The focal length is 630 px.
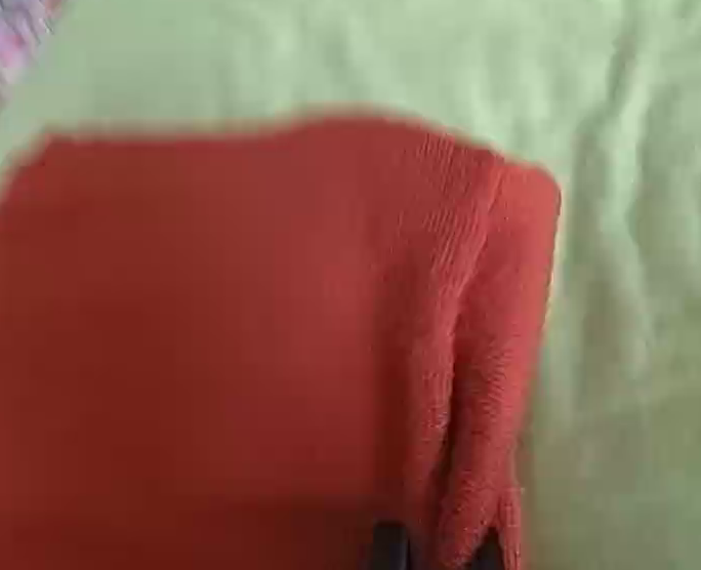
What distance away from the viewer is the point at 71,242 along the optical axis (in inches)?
8.11

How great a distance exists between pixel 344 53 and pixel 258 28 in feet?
0.257

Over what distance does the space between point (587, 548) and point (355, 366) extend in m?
0.061

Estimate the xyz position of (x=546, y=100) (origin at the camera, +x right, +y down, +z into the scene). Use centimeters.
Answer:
(6.7, -6.7, 21.0)

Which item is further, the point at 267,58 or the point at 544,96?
the point at 267,58

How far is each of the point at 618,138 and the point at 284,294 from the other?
11.6 centimetres

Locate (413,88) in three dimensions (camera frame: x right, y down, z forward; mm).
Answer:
(23, -79, 244)

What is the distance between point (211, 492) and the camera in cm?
13.4

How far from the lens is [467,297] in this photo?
127mm

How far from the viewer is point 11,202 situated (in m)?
0.243

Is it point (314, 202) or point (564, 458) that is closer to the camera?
point (564, 458)

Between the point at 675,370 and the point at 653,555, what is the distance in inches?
1.69

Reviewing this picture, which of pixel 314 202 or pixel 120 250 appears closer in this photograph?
pixel 314 202

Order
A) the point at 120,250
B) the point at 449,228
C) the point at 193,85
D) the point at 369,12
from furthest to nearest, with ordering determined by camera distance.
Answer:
the point at 193,85 > the point at 369,12 > the point at 120,250 > the point at 449,228

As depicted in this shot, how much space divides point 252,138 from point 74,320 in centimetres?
7.8

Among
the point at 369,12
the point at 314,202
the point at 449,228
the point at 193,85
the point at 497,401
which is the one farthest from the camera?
the point at 193,85

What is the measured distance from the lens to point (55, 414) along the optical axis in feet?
0.541

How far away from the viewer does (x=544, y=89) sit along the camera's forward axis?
0.700ft

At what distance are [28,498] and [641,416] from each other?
0.161 meters

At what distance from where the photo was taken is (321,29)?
0.973ft

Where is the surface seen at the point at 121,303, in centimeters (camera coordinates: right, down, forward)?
(-6.7, 0.4, 17.6)

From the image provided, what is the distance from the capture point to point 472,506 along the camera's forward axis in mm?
104

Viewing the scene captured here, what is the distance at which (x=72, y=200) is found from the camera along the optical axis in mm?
224
